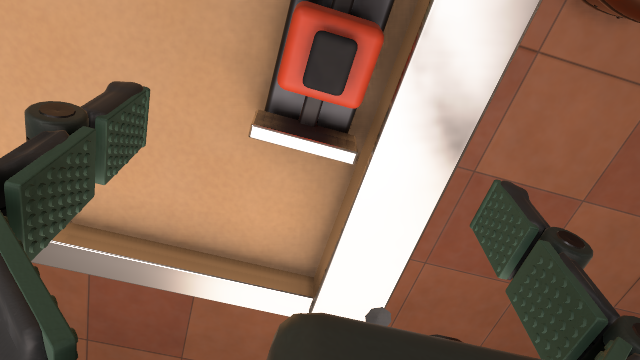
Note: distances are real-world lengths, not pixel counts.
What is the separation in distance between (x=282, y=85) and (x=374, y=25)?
6.1 cm

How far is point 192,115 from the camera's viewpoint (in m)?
0.302

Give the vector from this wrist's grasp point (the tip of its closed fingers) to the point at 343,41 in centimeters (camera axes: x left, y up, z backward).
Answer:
(-1.1, 6.5, -5.2)

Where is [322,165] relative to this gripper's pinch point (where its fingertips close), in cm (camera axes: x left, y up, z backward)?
(-0.1, 0.4, -14.9)

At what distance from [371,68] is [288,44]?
0.157ft

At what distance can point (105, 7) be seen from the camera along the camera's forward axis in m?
0.267

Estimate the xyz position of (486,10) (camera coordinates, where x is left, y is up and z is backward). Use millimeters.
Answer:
(-93, 94, -238)

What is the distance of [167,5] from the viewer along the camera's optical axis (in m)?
0.266

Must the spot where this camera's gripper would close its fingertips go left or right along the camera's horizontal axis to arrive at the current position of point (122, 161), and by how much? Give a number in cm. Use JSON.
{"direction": "left", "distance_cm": 6.9}

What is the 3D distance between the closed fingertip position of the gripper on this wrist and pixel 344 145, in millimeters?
105

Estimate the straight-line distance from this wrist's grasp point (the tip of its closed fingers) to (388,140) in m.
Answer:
0.116

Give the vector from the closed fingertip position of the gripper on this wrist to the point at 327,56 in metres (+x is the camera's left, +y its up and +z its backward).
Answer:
(-0.003, 0.058, -0.055)

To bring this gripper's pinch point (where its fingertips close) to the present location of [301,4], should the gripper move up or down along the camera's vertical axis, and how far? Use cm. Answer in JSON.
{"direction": "up", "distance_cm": 8.7}

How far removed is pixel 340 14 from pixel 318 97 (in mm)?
47

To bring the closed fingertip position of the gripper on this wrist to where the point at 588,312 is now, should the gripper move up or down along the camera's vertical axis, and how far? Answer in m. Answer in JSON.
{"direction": "down", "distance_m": 0.043}

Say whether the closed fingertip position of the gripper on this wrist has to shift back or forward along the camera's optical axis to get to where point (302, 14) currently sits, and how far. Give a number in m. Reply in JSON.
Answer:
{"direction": "forward", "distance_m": 0.053}

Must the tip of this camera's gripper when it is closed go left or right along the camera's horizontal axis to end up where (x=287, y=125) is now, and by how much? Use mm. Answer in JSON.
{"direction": "left", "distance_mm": 22}

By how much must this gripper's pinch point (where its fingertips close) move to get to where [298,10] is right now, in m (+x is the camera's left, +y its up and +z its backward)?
(0.012, 0.082, -0.054)

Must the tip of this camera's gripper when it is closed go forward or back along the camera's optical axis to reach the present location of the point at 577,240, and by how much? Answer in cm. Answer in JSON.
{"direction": "back", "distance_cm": 2.9}

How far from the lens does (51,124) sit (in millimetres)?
118
